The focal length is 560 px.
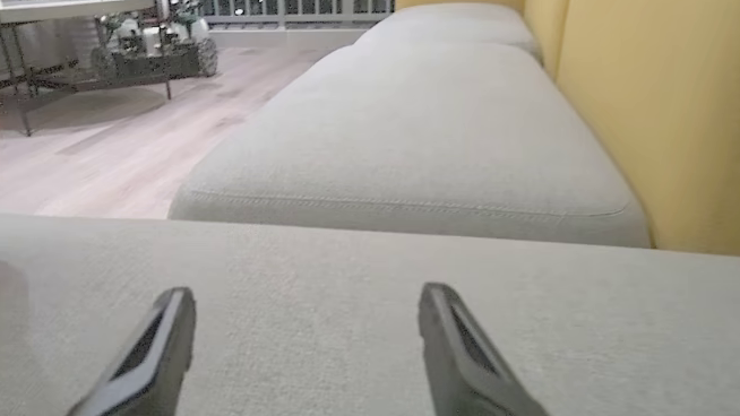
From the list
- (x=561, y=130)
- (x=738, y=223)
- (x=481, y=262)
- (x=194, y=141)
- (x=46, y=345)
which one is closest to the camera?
(x=46, y=345)

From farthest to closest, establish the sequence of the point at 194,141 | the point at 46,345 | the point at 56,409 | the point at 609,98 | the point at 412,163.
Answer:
1. the point at 194,141
2. the point at 609,98
3. the point at 412,163
4. the point at 46,345
5. the point at 56,409

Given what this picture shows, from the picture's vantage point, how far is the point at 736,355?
31.6 cm

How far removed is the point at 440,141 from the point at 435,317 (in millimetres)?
644

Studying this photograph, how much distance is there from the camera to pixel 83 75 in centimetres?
297.0

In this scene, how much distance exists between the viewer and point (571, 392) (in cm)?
27.9

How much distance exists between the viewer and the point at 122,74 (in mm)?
2888

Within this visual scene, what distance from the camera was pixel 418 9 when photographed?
2548 mm

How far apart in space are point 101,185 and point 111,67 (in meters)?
1.59

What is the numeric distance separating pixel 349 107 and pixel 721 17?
1.521ft

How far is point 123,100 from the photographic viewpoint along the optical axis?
2656 millimetres

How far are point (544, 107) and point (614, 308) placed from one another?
0.65 meters

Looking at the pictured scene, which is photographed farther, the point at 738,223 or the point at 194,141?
the point at 194,141

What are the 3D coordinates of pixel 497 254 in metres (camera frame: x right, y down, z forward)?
(0.094, 0.036, 0.431)

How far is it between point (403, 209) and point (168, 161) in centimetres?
140.9

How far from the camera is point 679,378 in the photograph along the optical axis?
0.968ft

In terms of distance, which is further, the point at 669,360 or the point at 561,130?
the point at 561,130

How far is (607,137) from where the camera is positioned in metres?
0.91

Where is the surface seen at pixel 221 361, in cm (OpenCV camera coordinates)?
(-8.1, 8.3, 29.1)

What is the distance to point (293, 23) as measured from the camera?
422.3 centimetres

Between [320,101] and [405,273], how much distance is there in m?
0.58

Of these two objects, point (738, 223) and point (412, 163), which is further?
point (412, 163)

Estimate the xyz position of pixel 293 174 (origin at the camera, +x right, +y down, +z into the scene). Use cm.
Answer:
(-9.3, -4.0, 67.4)
